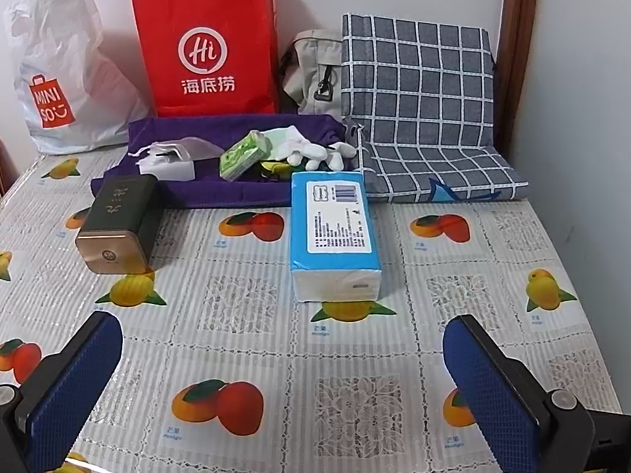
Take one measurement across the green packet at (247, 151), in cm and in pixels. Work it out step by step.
Actual size ≈ 8.5 cm
Edges: (220, 174), (266, 137)
Apparent size = √((266 - 220)² + (174 - 137)²) = 59 px
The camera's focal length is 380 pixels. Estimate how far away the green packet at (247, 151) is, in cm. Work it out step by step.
Depth = focal length · actual size / apparent size = 380 · 8.5 / 59 = 54.7 cm
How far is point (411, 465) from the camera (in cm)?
24.9
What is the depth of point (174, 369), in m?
0.33
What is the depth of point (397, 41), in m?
0.55
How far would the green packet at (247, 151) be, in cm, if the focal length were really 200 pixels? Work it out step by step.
Depth = focal length · actual size / apparent size = 200 · 8.5 / 59 = 28.8 cm
